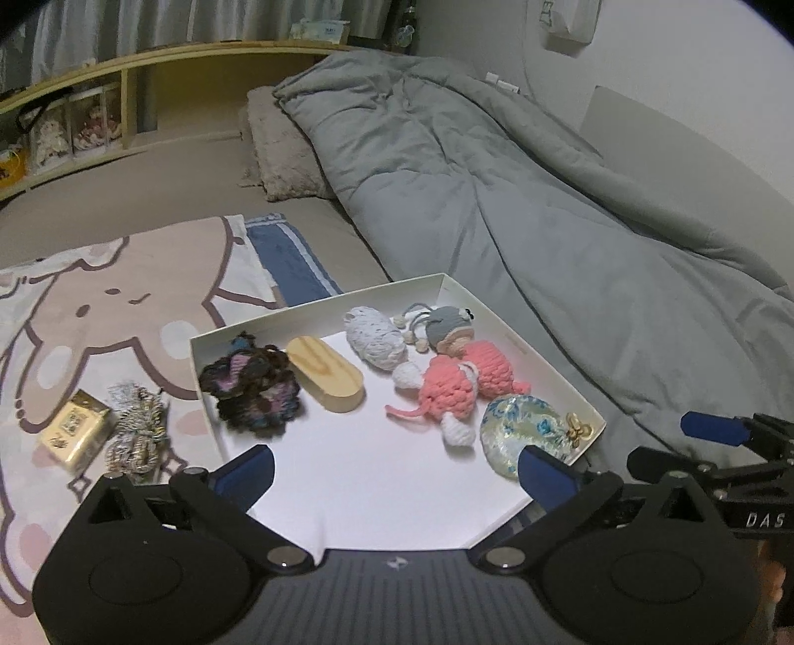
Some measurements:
**Question:** Which way would a fan aimed from the pink crochet doll at the wooden oval block at 328,375 push the air, right or left as seen by the camera?
(A) left (B) right
**Answer:** A

**Question:** Nudge the dark crochet flower at 255,381 a little leftward in the picture: are the floral satin pouch and the dark crochet flower at 255,381 then further apart or closer together?
(A) further apart (B) closer together
**Answer:** A

**Question:** In this photo, which way should my eyes move to go from the wooden oval block at 328,375 to the floral satin pouch, left or right?
(A) right (B) left
**Answer:** A

**Question:** Suppose wrapping paper unrolled sideways across the frame reached the pale yarn ball first and the dark crochet flower at 255,381 second. Which edge, left or right, did it start at?
(A) right (B) left
**Answer:** A

